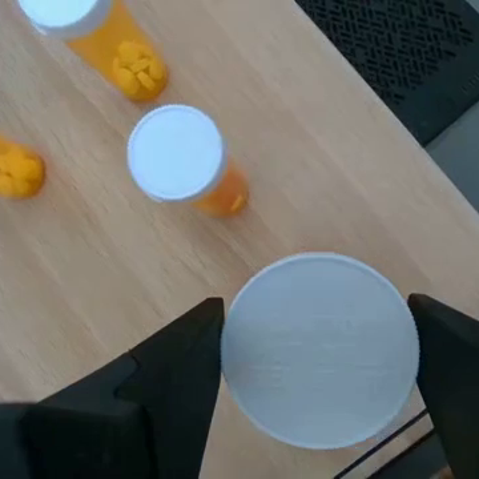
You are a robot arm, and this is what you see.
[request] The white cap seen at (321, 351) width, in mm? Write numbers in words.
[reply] Forty-two millimetres.
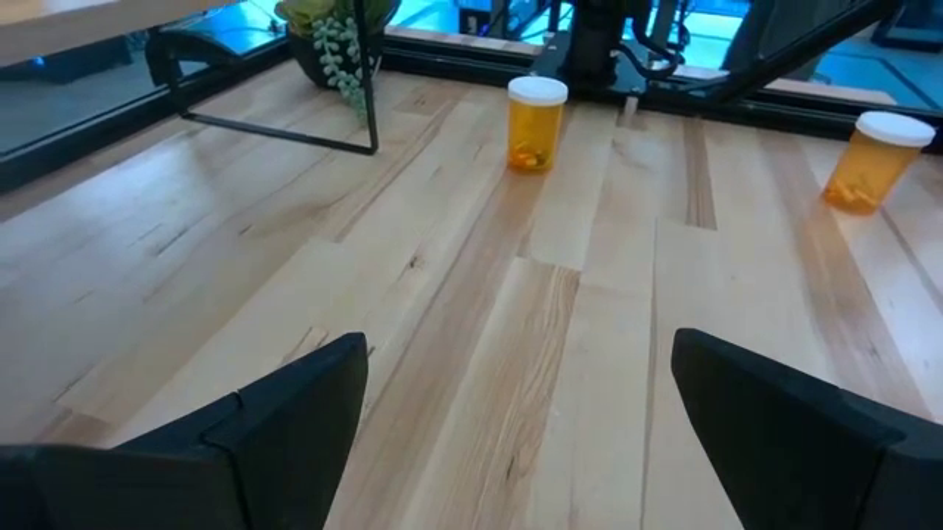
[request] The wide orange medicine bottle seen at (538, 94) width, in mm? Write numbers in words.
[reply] Thirty-nine millimetres.
